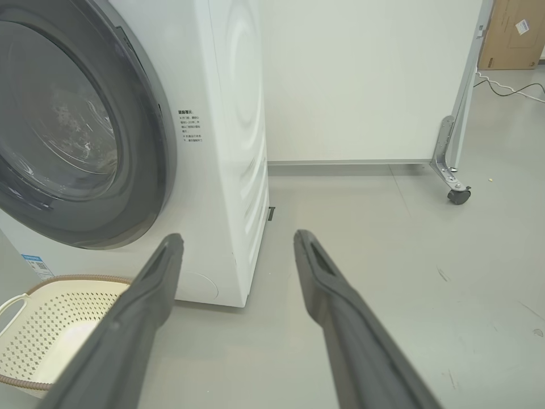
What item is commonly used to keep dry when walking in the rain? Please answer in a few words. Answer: An umbrella.
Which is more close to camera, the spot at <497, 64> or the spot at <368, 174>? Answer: The nearer to the camera, of the spot at <497, 64> and the spot at <368, 174>, is the spot at <368, 174>.
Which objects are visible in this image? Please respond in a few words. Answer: Washing machine, basket, wheeled white panel, cardboard box, gripper fingers.
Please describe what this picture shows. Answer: The picture shows a white front-loading washing machine with a dark round door beside a cream perforated basket, with a white panel on a wheeled metal frame behind them and two gray gripper fingers in the foreground.
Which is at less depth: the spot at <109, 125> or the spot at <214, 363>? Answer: Comparing how far the spot at <109, 125> and the spot at <214, 363> are from the camera, the nearer is the spot at <109, 125>.
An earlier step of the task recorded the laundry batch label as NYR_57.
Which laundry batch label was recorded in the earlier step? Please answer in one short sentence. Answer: The recorded laundry batch label was NYR_57.
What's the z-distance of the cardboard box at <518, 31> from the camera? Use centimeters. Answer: Looking through the camera, the cardboard box at <518, 31> is about 222.4 centimeters away.
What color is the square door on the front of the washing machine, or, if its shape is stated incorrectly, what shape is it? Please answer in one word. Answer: Round
